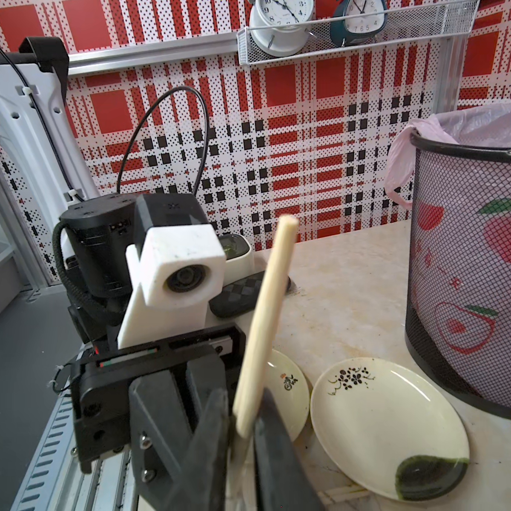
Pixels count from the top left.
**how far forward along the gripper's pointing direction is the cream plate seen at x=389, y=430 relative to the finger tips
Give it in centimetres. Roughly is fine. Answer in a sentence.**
To be level with the cream plate seen at x=389, y=430, the gripper must still advance 14cm.

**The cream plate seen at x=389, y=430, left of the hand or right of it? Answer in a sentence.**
Aligning the TCP with the cream plate seen at x=389, y=430 requires a shift to the right.

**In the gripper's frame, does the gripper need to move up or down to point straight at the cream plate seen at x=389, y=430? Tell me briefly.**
It's down.

